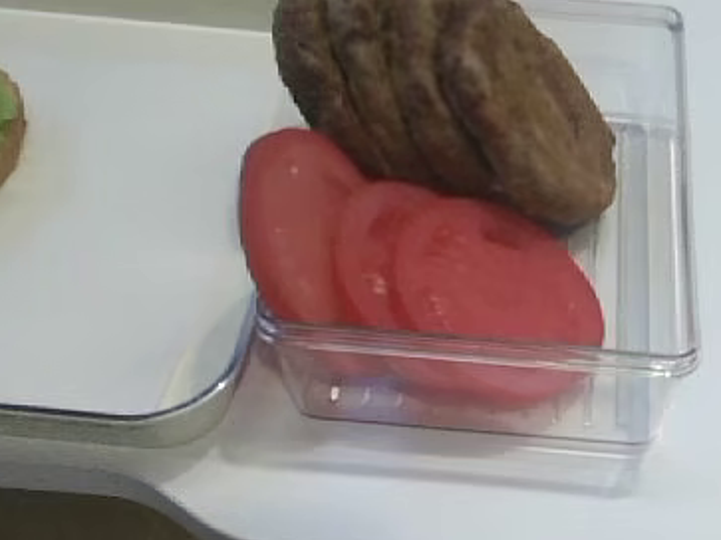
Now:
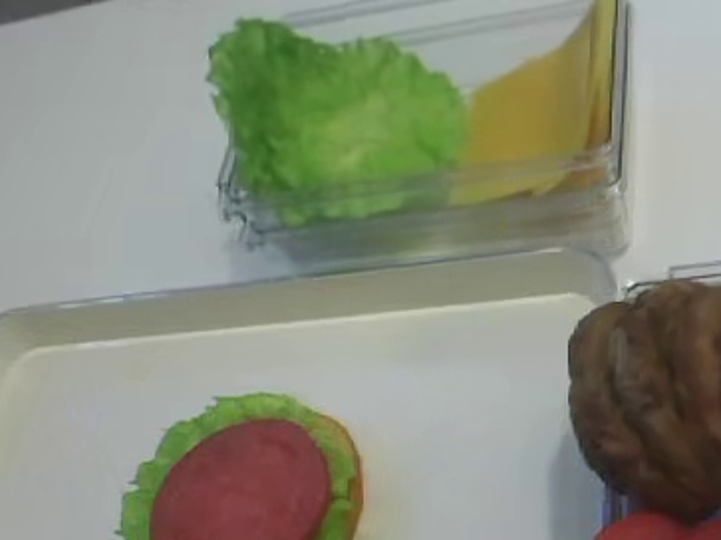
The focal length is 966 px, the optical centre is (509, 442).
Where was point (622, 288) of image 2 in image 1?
hidden
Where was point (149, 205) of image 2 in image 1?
out of view
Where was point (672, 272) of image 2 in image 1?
hidden
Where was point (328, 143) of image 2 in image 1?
out of view
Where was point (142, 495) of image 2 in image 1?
out of view
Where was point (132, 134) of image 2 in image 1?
out of view
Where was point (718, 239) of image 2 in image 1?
hidden
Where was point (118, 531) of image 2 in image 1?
out of view
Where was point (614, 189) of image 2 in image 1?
out of view
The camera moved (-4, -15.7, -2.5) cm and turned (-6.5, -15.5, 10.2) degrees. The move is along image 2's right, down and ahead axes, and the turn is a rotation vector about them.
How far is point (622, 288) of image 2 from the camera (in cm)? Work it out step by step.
Same point in image 1: hidden, so can't triangulate
Depth by eye: about 45.6 cm
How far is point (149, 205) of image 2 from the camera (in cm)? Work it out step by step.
Same point in image 1: out of view, so can't triangulate
Depth by eye: about 58.4 cm
